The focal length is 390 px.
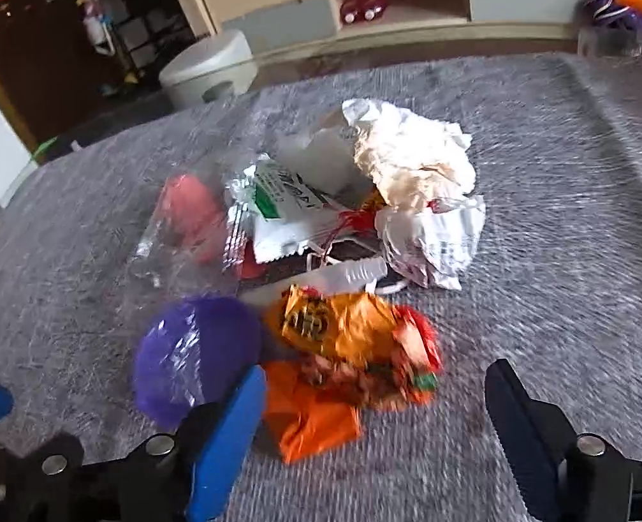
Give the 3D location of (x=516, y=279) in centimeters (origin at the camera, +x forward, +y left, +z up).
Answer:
(17.8, -9.7, -0.9)

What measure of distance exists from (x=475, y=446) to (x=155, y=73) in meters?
2.32

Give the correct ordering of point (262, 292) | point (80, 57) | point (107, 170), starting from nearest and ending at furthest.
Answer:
point (262, 292) → point (107, 170) → point (80, 57)

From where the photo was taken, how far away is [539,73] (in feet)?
0.96

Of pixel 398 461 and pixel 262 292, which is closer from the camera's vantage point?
pixel 398 461

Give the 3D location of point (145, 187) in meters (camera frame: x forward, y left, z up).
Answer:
(0.346, 0.170, 0.069)

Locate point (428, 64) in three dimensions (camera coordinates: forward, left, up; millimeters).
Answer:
(343, -101, 195)

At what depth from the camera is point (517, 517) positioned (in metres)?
0.11

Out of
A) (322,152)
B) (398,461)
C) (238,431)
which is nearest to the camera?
(238,431)

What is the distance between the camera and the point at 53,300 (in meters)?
0.29

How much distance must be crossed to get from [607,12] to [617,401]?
1508 millimetres

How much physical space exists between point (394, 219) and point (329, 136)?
0.09 m

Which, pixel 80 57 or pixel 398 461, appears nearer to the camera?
pixel 398 461

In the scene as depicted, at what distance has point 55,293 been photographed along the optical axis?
294 mm

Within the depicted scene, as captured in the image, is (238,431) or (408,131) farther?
(408,131)

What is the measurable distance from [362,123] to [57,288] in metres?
0.30

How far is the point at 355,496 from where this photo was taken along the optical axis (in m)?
0.14

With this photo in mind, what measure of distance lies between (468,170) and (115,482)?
0.21m

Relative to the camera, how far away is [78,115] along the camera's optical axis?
1962 millimetres

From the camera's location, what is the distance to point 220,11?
1.33 metres

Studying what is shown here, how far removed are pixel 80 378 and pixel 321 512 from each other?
0.609 feet

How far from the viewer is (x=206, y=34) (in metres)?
1.38

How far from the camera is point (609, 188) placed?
19.2 centimetres
